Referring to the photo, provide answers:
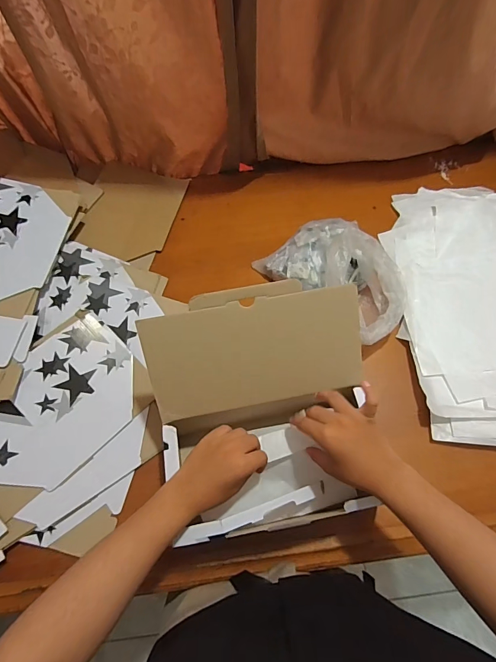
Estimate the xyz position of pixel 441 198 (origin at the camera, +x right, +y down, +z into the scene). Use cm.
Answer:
(39.7, -27.3, 73.5)

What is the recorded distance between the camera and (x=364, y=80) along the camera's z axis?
2.157 ft

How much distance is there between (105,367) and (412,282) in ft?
1.81

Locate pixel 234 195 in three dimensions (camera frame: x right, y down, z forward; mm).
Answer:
(-32, -308, 811)

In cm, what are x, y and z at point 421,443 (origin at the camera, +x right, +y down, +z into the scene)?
(26.8, 17.4, 55.4)

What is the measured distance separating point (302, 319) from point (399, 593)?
109.9 centimetres

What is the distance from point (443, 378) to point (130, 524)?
49.2 centimetres

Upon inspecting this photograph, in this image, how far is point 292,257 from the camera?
2.145 feet

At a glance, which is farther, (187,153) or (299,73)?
(187,153)

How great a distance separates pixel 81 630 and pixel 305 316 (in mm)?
382

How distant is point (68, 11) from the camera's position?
50.5 centimetres

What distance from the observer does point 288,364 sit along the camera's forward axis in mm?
479

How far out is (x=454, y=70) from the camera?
1.957 feet

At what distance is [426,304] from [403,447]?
0.815ft

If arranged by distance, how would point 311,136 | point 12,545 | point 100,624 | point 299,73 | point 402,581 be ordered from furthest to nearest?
1. point 402,581
2. point 311,136
3. point 299,73
4. point 12,545
5. point 100,624

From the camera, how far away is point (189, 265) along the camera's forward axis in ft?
2.41

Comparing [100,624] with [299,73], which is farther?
[299,73]

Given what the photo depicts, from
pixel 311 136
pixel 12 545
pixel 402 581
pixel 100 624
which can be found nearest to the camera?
pixel 100 624

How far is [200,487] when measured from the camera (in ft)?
1.35

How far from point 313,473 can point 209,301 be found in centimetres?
27.5

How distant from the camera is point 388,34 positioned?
1.903 ft

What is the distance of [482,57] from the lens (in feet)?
1.92

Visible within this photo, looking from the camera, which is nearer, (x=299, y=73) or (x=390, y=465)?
(x=390, y=465)
